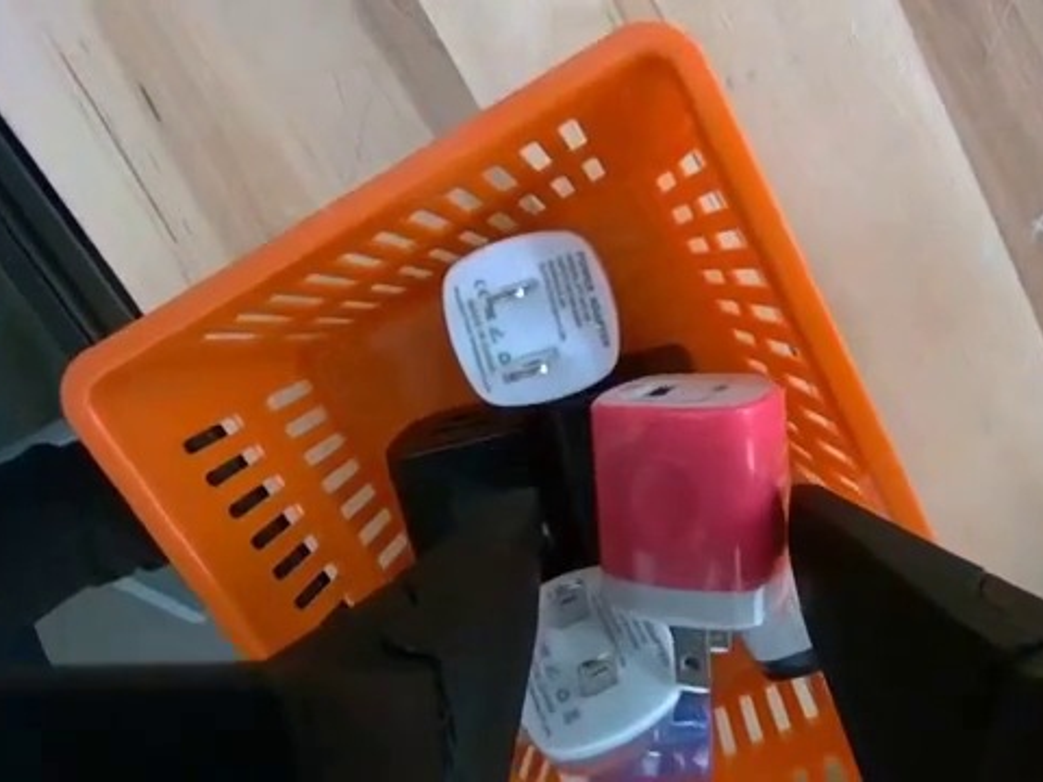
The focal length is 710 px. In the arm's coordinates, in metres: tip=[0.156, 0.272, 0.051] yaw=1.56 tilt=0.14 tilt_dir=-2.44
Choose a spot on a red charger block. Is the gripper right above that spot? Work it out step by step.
Red charger block: pixel (689, 496)
Where the gripper would land: (683, 513)
Error right in the picture ≈ 0.001 m
Error up in the picture ≈ 0.006 m
Picture right, in the arm's axes = (cos(yaw), sin(yaw)) = (cos(1.56), sin(1.56)) = (0.011, 1.000)
Picture up, in the arm's axes = (-sin(yaw), cos(yaw)) = (-1.000, 0.011)
Move = error right × picture right + error up × picture up = 0.001 × (0.011, 1.000) + 0.006 × (-1.000, 0.011) = (-0.006, 0.001) m
Target = tip + move = (0.156, 0.272) + (-0.006, 0.001) = (0.150, 0.273) m
Distance to move = √((-0.006)² + 0.001²) = 0.006 m
Lined up (within 0.02 m)? 0.006 < 0.02, so yes
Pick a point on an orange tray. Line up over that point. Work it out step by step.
Orange tray: pixel (185, 392)
Where the gripper would land: (683, 513)
Error right in the picture ≈ -0.091 m
Error up in the picture ≈ 0.013 m
Picture right, in the arm's axes = (cos(yaw), sin(yaw)) = (cos(1.56), sin(1.56)) = (0.011, 1.000)
Picture up, in the arm's axes = (-sin(yaw), cos(yaw)) = (-1.000, 0.011)
Move = error right × picture right + error up × picture up = -0.091 × (0.011, 1.000) + 0.013 × (-1.000, 0.011) = (-0.014, -0.091) m
Target = tip + move = (0.156, 0.272) + (-0.014, -0.091) = (0.142, 0.181) m
Distance to move = √((-0.014)² + (-0.091)²) = 0.092 m
Lined up already (within 0.02 m)? 0.092 ≥ 0.02, so no
